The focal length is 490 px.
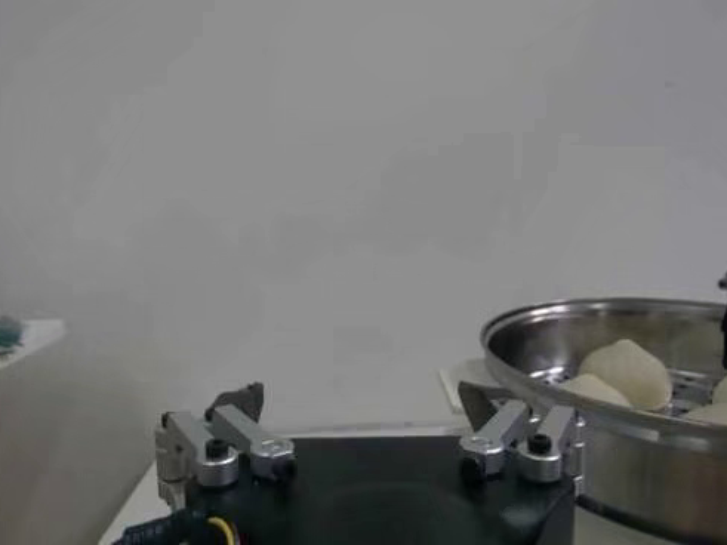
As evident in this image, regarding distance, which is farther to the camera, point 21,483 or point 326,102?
point 21,483

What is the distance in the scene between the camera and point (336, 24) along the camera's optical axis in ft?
2.026

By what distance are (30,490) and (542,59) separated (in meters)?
0.968

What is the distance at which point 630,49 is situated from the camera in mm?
645

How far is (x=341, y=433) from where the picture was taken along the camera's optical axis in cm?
70.6

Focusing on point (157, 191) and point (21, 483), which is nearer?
point (157, 191)

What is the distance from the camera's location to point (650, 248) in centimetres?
69.7

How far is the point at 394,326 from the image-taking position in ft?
2.296

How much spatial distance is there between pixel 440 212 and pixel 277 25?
1.051 feet

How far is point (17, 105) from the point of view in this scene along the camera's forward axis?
2.014ft

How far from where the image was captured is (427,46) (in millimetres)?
629

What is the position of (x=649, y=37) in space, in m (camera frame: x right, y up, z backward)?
(0.367, 0.301, -0.643)

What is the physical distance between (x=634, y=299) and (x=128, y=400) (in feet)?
2.222

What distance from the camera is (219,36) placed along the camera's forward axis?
2.008 ft

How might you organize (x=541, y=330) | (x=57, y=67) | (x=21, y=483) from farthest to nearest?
(x=21, y=483), (x=57, y=67), (x=541, y=330)

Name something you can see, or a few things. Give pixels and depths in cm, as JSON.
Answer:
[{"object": "round shiny stainless-steel steamer", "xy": [554, 333], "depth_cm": 50.9}]

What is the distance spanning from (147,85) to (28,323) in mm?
334

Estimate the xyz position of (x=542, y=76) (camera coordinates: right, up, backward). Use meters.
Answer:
(0.232, 0.254, -0.644)
